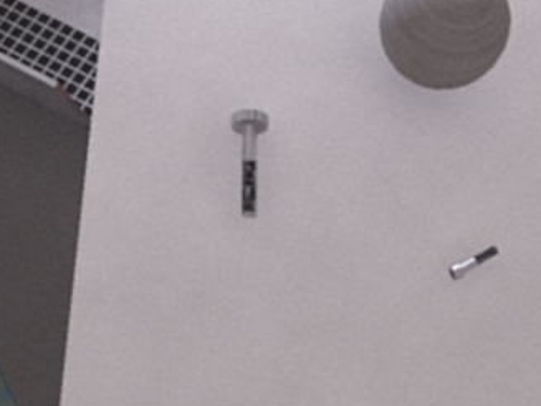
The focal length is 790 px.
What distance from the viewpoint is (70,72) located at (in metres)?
1.119

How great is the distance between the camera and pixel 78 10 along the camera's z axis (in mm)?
1156

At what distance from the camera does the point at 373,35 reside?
437 millimetres

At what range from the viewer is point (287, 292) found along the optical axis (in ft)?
1.255

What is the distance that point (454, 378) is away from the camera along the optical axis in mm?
371

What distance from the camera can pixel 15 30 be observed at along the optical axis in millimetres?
1139

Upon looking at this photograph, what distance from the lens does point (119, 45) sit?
427mm

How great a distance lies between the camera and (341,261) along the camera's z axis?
0.389m
